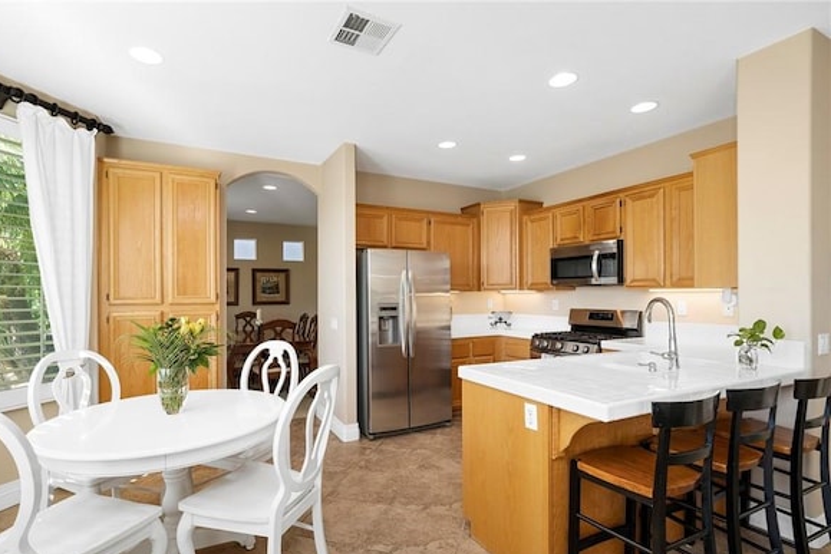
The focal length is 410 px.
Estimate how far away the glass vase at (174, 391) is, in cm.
199.4
